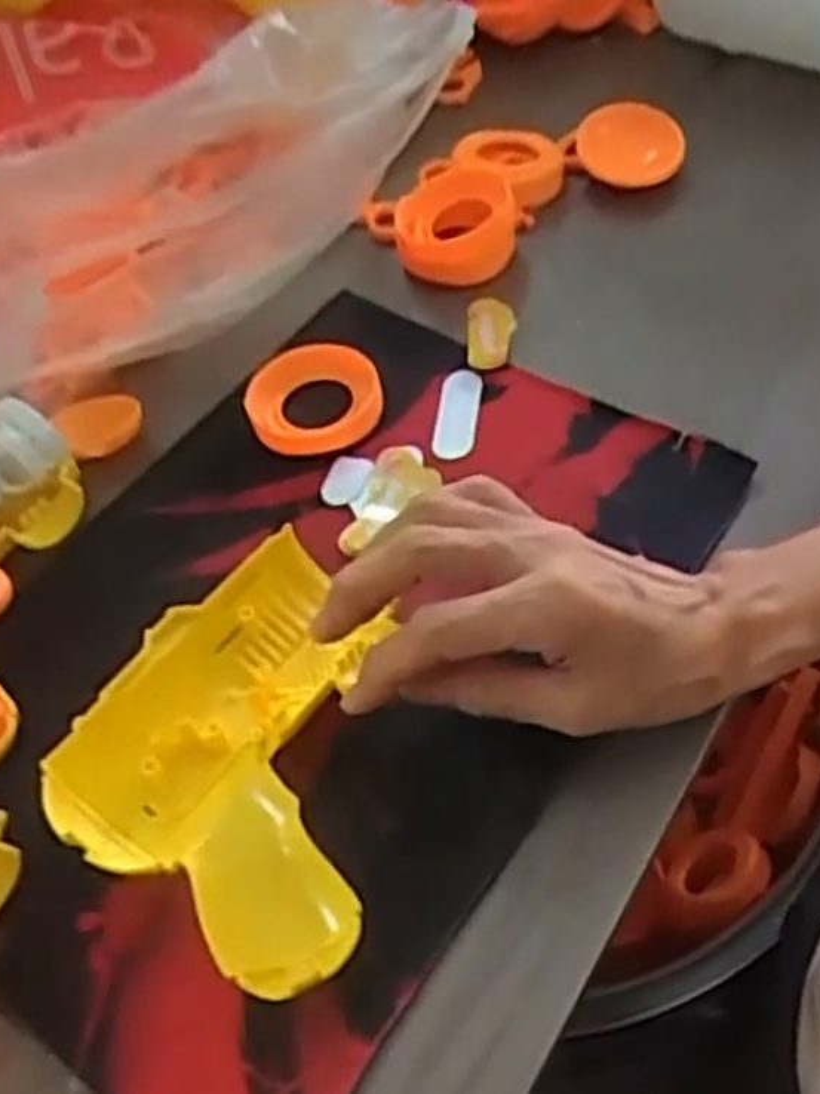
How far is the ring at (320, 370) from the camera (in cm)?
49.5
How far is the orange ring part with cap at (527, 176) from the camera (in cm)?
57.9
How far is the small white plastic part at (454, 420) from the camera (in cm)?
49.7
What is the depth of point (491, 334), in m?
0.520
